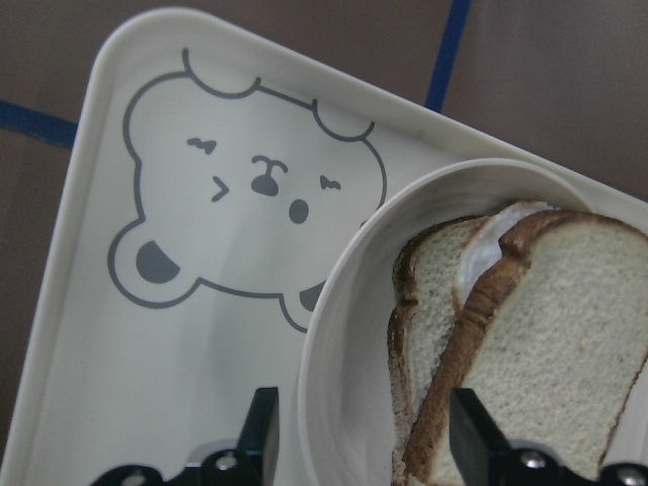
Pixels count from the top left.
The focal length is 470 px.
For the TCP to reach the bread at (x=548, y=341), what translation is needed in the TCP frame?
88 mm right, 7 mm up, 55 mm forward.
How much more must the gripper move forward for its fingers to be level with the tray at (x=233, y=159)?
~45 mm.
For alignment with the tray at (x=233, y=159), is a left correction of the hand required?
Yes.
